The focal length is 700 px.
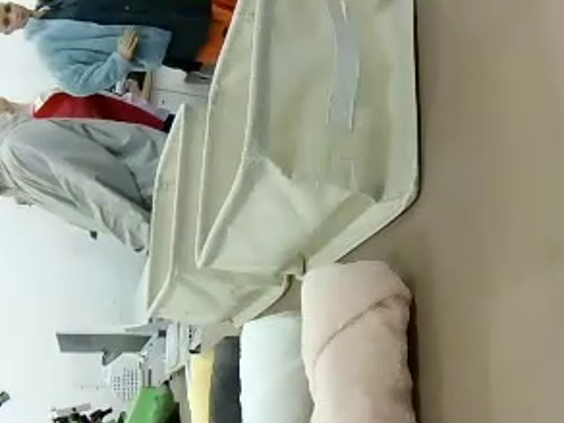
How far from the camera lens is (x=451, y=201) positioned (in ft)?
1.50

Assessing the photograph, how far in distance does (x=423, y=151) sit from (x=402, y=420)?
0.640 ft

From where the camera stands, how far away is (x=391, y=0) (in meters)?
0.56

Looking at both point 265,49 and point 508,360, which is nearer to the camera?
point 508,360

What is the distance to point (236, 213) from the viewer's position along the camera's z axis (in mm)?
556

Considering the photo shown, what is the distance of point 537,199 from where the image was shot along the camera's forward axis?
0.36 metres

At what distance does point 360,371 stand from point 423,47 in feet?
0.84

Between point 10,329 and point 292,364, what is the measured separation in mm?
4437

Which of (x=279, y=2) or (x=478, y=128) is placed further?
(x=279, y=2)

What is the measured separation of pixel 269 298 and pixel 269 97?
41.2 centimetres

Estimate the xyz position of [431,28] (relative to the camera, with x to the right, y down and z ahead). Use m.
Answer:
(0.113, -0.143, 0.517)

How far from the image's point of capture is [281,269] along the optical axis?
708mm

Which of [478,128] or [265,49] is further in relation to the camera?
[265,49]

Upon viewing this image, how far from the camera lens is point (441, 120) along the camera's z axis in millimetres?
484

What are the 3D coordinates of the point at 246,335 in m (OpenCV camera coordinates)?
(-0.035, 0.115, 0.647)

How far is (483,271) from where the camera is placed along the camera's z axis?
0.41 meters

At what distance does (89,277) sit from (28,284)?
17.60 inches

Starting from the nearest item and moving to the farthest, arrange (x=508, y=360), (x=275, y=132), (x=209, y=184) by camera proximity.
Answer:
(x=508, y=360) → (x=275, y=132) → (x=209, y=184)

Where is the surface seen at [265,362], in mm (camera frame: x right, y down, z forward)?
(-16, 133, 609)

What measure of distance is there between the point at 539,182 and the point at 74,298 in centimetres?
470.3

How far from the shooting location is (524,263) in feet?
1.21

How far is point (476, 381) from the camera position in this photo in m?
0.40

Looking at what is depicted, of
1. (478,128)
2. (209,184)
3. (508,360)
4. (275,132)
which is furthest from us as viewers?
(209,184)
